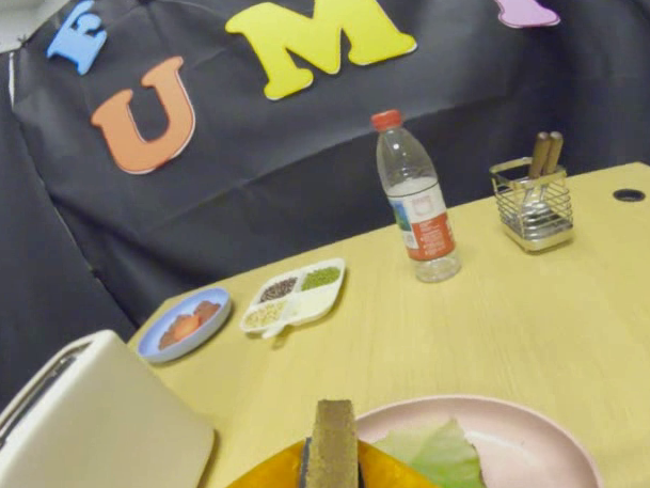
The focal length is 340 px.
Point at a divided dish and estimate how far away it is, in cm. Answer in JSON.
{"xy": [295, 297], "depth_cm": 49.7}
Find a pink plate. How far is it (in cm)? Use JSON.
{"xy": [539, 466], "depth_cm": 15.8}
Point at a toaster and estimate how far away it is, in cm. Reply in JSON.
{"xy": [95, 451], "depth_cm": 16.4}
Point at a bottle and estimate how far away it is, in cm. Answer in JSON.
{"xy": [415, 204], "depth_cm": 36.9}
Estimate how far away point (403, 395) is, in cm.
27.6
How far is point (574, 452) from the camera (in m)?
0.144
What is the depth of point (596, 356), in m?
0.223
